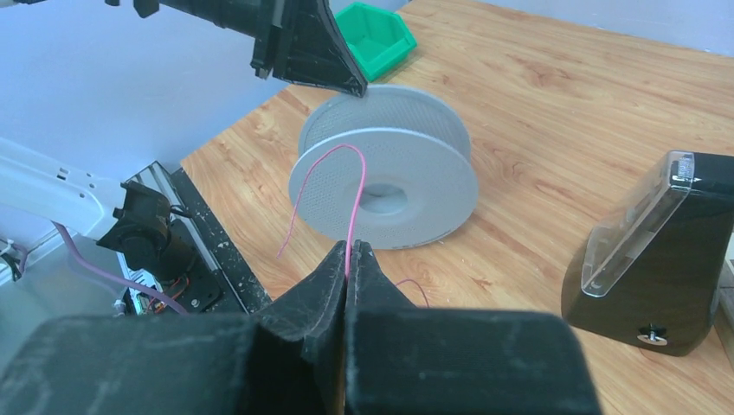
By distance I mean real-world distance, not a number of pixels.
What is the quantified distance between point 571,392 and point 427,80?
0.704 meters

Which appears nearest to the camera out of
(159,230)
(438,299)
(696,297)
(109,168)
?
(696,297)

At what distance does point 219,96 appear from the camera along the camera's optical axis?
0.766 metres

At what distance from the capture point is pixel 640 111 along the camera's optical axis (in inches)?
20.06

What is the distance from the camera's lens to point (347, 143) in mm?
333

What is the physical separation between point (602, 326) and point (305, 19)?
1.257 feet

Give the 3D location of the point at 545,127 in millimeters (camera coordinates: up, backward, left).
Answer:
(114, -538, -266)

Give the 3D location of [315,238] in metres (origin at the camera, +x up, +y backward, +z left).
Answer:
(-0.047, -0.532, 0.068)

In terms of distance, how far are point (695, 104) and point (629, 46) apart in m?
0.158

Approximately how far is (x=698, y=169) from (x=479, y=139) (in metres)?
0.344

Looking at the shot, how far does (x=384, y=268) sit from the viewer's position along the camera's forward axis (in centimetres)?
47.2

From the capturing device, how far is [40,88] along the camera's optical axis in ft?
1.940

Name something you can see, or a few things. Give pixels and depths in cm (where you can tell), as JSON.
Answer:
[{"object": "wire", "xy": [350, 232]}, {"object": "spool", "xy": [389, 173], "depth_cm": 36.0}]

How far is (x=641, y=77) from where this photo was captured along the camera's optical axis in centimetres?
54.7

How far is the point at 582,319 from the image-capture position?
0.356m

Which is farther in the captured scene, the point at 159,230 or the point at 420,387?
the point at 159,230

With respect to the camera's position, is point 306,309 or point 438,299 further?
point 438,299

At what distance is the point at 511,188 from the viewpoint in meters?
0.492
